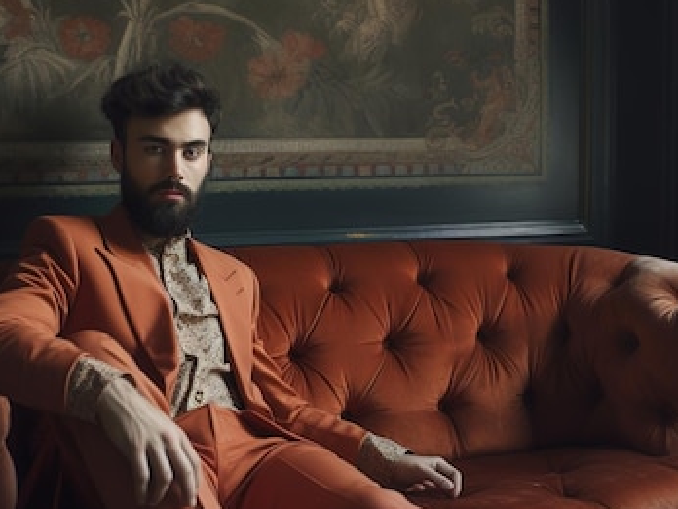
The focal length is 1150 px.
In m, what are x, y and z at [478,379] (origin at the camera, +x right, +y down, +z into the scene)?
(0.28, 0.25, 2.30)

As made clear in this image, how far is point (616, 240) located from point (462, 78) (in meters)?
0.60

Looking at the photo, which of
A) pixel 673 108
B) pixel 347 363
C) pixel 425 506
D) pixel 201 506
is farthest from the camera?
pixel 673 108

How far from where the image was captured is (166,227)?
1.93 metres

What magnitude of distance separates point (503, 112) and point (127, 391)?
4.67ft

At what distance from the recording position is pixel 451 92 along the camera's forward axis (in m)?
2.61

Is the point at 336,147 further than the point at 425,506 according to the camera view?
Yes

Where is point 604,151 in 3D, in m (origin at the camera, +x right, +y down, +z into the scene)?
(0.64, -0.25, 2.79)

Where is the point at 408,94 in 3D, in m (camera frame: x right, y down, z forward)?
(0.15, -0.36, 2.57)

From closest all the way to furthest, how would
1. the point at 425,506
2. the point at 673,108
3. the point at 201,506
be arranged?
the point at 201,506
the point at 425,506
the point at 673,108

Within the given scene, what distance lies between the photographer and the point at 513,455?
2.25m

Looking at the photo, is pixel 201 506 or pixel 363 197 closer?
pixel 201 506

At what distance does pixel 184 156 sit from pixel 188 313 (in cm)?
27

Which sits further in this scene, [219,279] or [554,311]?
[554,311]

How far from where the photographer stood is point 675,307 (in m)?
2.18

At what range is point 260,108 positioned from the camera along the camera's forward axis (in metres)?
2.43

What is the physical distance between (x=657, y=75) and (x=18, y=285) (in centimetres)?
172

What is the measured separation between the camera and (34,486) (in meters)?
1.82

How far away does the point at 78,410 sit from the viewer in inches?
59.9

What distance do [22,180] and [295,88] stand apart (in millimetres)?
610

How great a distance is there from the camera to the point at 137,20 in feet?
7.55

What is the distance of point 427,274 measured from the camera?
2383mm

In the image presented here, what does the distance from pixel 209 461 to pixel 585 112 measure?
1.43 metres
